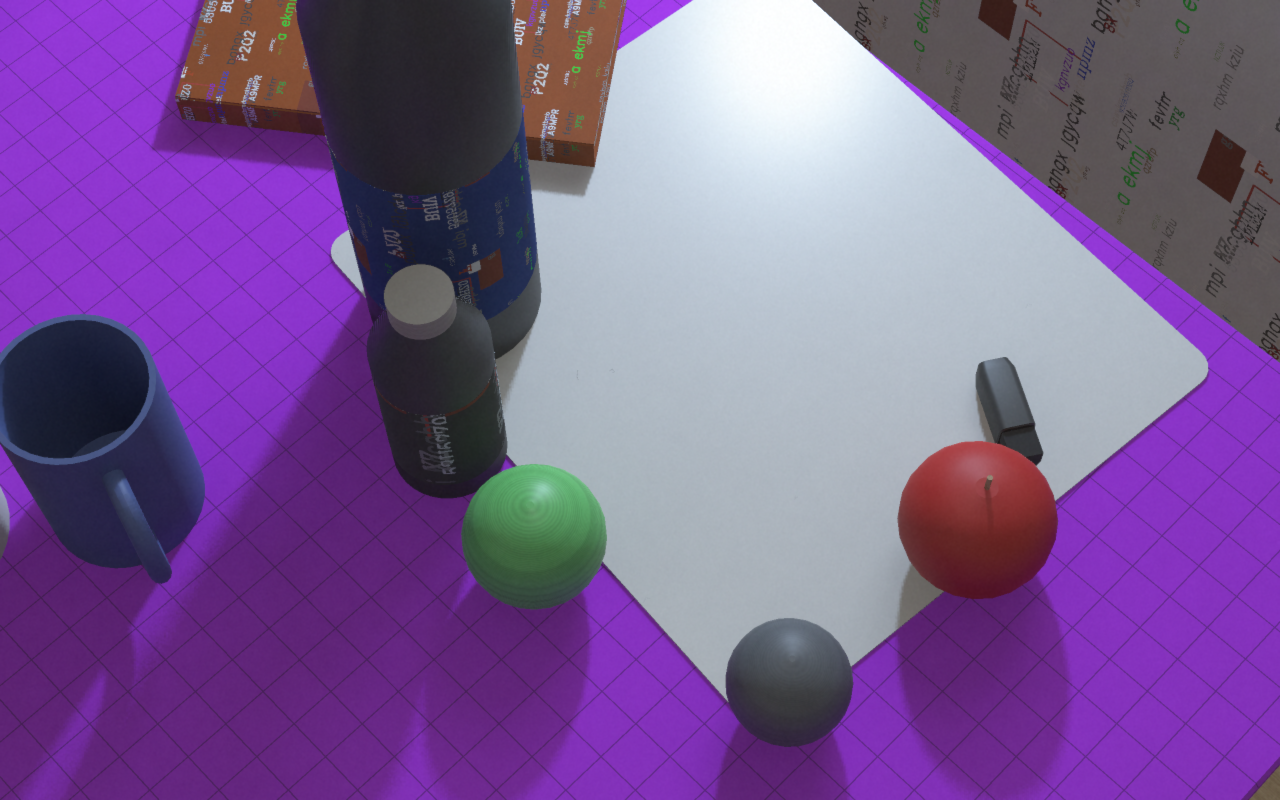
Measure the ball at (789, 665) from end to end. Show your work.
True size ≈ 5.6 cm
Edge pixels: (789, 618), (789, 746)
Apparent size = 746 - 618 = 128 px
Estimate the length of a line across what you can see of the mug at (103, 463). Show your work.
True size ≈ 12.7 cm
Edge pixels: (41, 322), (156, 582)
Apparent size = sqrt((156 - 41)^2 + (582 - 322)^2) = 284 px
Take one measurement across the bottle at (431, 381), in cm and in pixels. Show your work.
True size ≈ 5.4 cm
Edge pixels: (377, 395), (495, 366)
Apparent size = sqrt((495 - 377)^2 + (395 - 366)^2) = 122 px
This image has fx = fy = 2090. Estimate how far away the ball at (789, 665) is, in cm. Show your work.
Distance = focal length * true size / apparent size = 2090 * 5.6 / 128 = 91.4 cm
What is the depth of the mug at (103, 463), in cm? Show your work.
Distance = focal length * true size / apparent size = 2090 * 12.7 / 284 = 93.5 cm
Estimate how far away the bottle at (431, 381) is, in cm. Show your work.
Distance = focal length * true size / apparent size = 2090 * 5.4 / 122 = 92.5 cm
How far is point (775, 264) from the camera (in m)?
1.067
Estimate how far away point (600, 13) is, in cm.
112.1
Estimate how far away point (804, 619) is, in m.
0.974
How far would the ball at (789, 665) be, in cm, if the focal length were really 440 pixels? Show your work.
Distance = focal length * true size / apparent size = 440 * 5.6 / 128 = 19.2 cm
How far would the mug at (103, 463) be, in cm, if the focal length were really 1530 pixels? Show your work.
Distance = focal length * true size / apparent size = 1530 * 12.7 / 284 = 68.4 cm
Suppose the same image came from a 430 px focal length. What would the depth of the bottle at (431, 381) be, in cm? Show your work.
Distance = focal length * true size / apparent size = 430 * 5.4 / 122 = 19.0 cm
